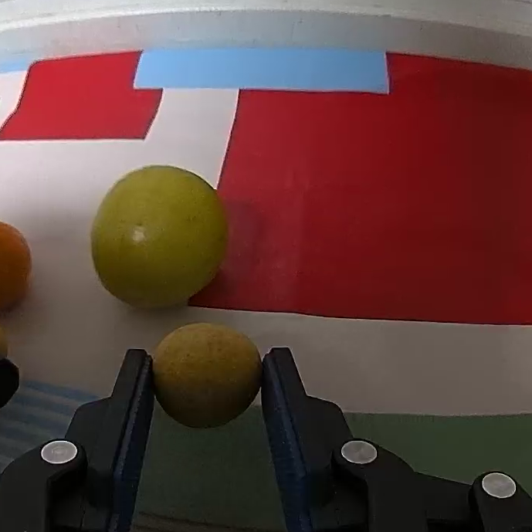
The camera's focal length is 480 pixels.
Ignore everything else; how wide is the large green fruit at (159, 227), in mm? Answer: 47mm
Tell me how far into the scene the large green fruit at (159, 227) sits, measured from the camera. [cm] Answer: 15.1cm
